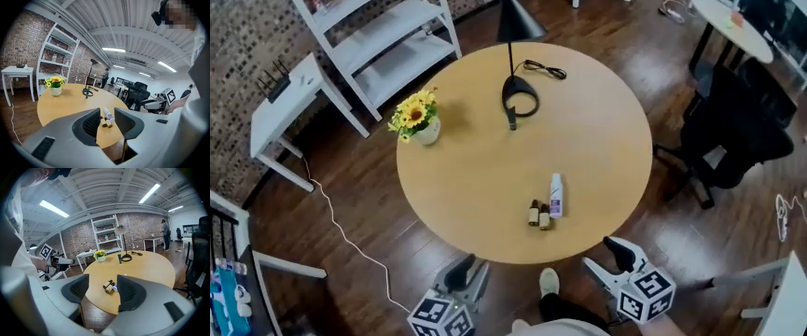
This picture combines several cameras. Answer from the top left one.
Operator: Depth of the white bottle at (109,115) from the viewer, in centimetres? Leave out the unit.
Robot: 32.8
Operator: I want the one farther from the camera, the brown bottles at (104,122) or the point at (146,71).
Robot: point at (146,71)
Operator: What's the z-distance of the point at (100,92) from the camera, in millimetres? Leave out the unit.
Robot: 831
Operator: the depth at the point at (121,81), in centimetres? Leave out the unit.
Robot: 521.5
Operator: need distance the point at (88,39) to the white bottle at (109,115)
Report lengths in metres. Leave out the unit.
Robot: 3.097
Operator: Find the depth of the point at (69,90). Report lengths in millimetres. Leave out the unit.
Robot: 543
